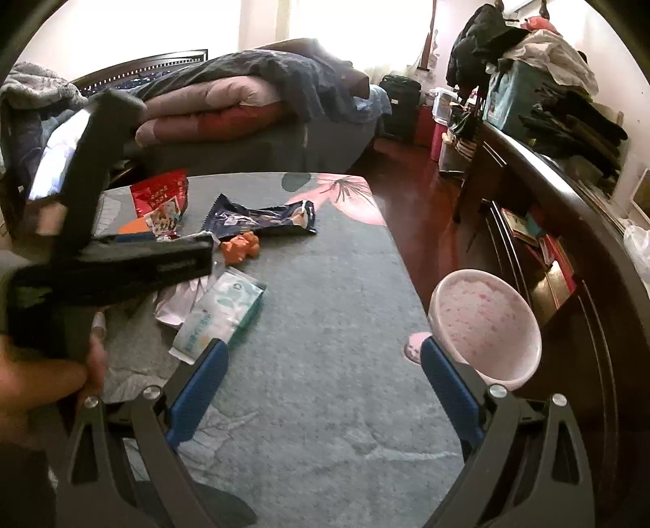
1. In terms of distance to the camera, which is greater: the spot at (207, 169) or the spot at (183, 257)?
the spot at (207, 169)
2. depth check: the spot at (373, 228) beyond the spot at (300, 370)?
yes
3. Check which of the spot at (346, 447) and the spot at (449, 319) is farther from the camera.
the spot at (449, 319)
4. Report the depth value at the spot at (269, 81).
roughly 45.6 cm
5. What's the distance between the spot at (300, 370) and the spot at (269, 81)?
roughly 60.4 cm
